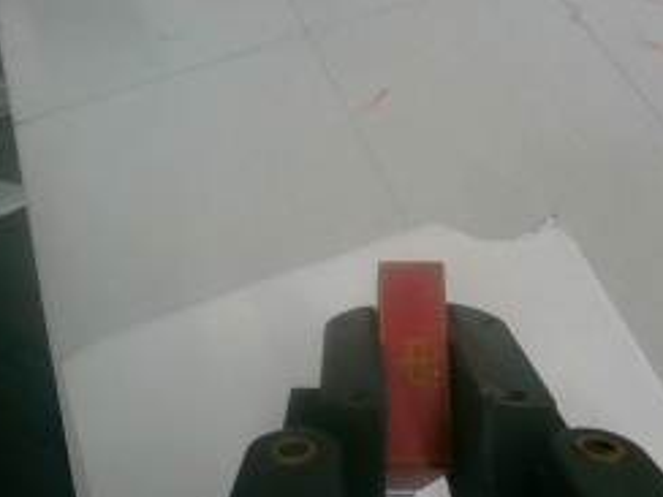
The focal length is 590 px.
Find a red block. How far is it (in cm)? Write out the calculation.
Pixel: (411, 286)
Endpoints: (409, 265), (422, 488)
Apparent size = sqrt((422 - 409)**2 + (488 - 265)**2) = 223 px
Physical size ~ 3.8 cm
Distance from the camera = focal length * physical size / apparent size = 590 * 3.8 / 223 = 10.1 cm
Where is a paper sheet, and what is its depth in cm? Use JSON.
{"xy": [177, 387], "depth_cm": 15.5}
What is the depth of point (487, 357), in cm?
8.7
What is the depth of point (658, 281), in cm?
16.4
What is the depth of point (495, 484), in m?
0.076
